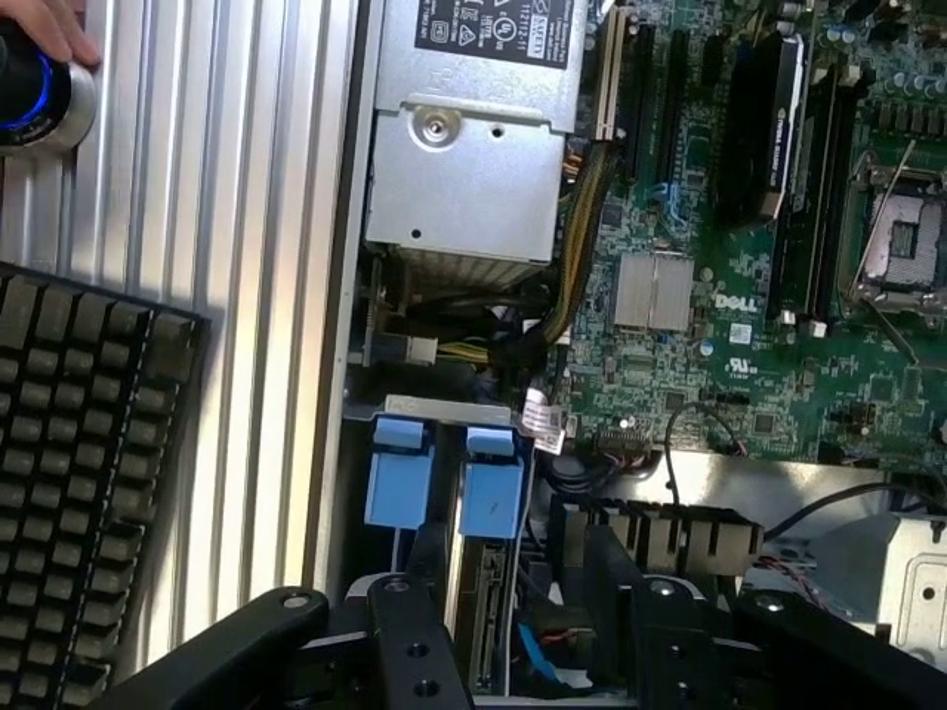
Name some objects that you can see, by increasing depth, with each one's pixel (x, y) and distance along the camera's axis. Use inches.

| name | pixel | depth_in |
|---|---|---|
| silver power supply | [475, 104] | 7.5 |
| blue drive bracket | [401, 462] | 8.1 |
| blue drive bracket | [493, 484] | 8.2 |
| black keyboard | [96, 394] | 12.5 |
| green motherboard | [847, 394] | 14.2 |

